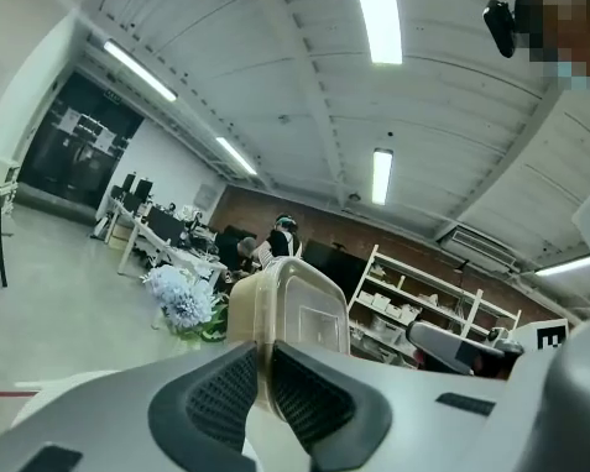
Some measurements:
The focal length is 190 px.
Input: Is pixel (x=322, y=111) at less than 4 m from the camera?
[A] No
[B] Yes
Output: B
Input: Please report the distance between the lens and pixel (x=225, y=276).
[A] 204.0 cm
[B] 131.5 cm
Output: A
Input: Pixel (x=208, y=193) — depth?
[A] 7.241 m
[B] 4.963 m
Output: B
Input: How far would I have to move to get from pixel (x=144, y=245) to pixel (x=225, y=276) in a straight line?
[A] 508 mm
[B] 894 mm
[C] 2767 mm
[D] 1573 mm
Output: C
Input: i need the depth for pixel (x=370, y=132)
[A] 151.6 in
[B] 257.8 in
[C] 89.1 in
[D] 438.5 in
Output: C
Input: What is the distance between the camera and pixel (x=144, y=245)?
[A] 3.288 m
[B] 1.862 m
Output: A
